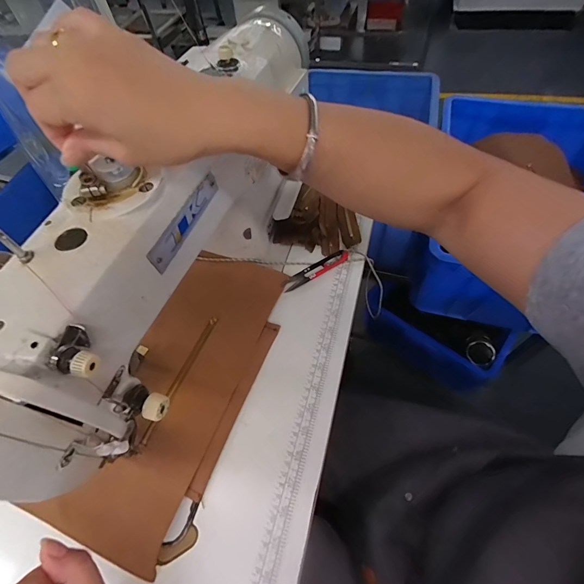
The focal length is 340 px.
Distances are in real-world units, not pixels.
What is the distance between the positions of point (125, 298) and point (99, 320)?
24mm

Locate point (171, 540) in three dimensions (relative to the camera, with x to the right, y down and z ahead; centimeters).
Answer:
(-11.4, 23.6, 31.9)

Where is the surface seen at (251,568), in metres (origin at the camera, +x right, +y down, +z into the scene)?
(-0.037, 0.250, 0.304)

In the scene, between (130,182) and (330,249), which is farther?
(330,249)

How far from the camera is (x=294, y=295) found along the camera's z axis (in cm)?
45.4

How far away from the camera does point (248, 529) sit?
32.0cm

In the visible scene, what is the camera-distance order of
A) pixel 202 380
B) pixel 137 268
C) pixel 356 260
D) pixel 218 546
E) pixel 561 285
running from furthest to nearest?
1. pixel 356 260
2. pixel 202 380
3. pixel 218 546
4. pixel 137 268
5. pixel 561 285

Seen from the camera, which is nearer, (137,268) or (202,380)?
(137,268)

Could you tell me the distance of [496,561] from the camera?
9.35 inches

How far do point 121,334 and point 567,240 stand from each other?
31.3cm

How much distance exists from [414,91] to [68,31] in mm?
889

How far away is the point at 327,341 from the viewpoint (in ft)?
1.378

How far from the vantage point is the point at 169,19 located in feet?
7.245

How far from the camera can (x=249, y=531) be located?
32.0 centimetres

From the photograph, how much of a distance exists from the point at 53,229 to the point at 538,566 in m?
0.395

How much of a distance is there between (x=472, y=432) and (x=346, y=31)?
8.744 feet

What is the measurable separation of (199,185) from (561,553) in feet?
1.195

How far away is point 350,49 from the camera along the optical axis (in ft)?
7.889

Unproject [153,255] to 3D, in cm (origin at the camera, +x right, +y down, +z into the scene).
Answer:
(-10.8, -2.8, 26.2)

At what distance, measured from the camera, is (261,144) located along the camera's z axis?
228mm

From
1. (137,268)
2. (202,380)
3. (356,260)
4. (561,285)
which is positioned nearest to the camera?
(561,285)

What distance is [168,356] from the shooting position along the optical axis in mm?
417

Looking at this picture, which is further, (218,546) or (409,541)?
(409,541)
